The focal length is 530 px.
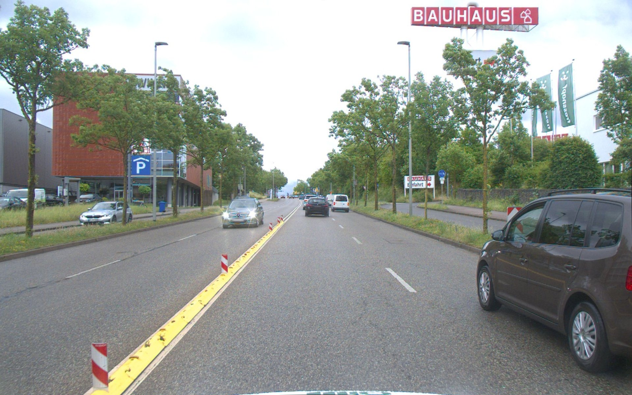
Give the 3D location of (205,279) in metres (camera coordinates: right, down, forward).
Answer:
(-2.11, 1.48, 9.67)

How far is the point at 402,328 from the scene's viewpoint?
637 cm

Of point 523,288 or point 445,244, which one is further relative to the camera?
point 445,244

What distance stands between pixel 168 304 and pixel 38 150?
42.0ft

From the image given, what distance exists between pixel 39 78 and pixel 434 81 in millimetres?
17615

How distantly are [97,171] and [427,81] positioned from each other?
5834 centimetres

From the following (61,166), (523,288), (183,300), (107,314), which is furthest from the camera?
(61,166)

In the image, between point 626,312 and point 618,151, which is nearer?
point 626,312

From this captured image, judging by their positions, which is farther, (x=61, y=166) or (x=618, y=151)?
(x=61, y=166)

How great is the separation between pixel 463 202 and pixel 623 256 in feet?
151

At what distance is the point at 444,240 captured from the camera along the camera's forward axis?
788 inches

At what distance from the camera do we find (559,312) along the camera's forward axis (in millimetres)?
5474

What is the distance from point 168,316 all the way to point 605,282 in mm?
4971

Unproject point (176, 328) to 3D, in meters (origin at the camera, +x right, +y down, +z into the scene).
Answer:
(-1.62, 1.43, 5.94)

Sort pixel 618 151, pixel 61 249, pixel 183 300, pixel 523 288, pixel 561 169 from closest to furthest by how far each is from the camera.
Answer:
pixel 523 288
pixel 183 300
pixel 61 249
pixel 618 151
pixel 561 169

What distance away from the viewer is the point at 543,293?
5860 mm

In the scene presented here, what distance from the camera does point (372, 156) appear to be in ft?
185

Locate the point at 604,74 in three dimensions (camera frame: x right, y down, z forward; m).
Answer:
(15.82, -6.37, 29.68)

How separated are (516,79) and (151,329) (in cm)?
1664

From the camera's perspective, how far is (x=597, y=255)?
4.83 meters

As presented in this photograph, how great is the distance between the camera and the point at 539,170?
35993mm

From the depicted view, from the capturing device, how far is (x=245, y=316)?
6.89 metres

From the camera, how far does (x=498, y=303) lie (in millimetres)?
7184
